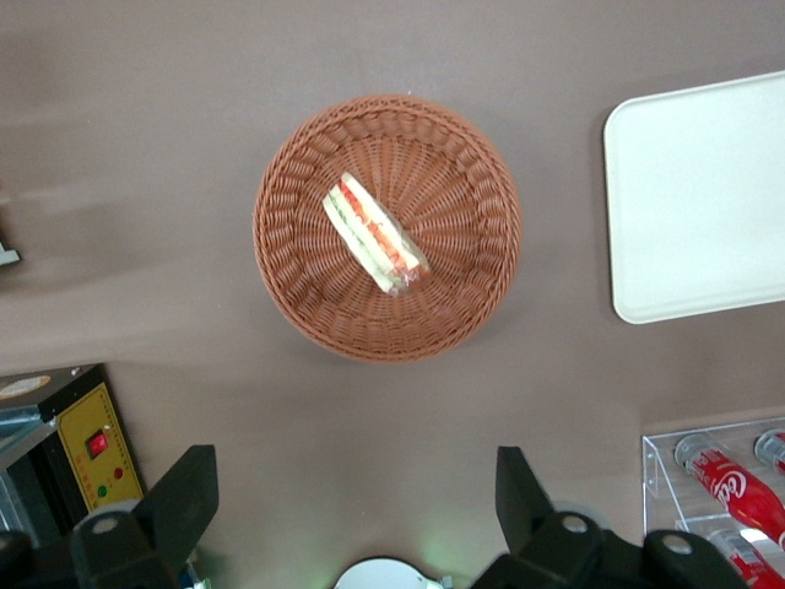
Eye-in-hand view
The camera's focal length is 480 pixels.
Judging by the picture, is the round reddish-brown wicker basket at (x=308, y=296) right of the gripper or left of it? left
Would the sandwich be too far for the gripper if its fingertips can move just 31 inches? No
